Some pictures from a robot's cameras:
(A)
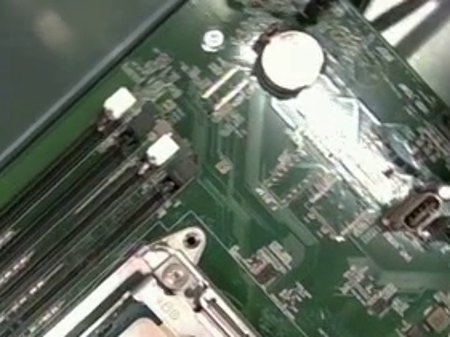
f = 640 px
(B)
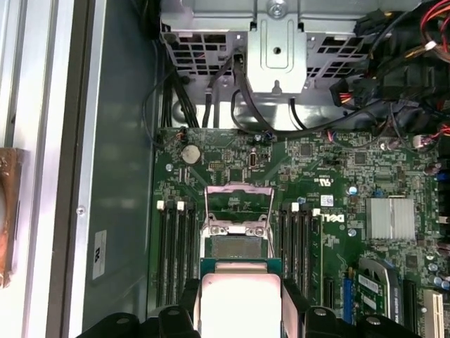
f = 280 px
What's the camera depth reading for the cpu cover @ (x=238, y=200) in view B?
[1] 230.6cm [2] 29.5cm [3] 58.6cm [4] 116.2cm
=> [2]
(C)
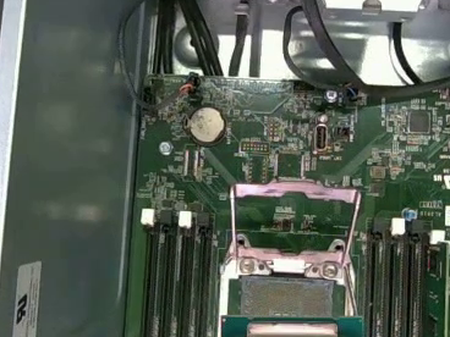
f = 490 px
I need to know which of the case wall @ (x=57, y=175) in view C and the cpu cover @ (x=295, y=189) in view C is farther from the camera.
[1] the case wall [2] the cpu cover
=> [2]
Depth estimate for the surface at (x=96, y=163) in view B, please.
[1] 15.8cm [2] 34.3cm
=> [1]
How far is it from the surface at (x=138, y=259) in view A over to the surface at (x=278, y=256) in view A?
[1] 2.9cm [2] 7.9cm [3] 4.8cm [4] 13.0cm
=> [3]
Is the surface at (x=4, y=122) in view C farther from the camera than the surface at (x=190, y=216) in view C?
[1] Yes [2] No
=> [2]
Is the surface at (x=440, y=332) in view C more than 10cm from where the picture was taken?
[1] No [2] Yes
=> [2]
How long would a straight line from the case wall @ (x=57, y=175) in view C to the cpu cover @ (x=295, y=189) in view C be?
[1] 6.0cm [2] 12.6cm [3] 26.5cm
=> [2]
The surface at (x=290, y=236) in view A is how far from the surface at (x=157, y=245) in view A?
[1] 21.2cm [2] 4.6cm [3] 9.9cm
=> [2]
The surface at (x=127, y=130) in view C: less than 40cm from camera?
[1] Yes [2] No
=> [1]
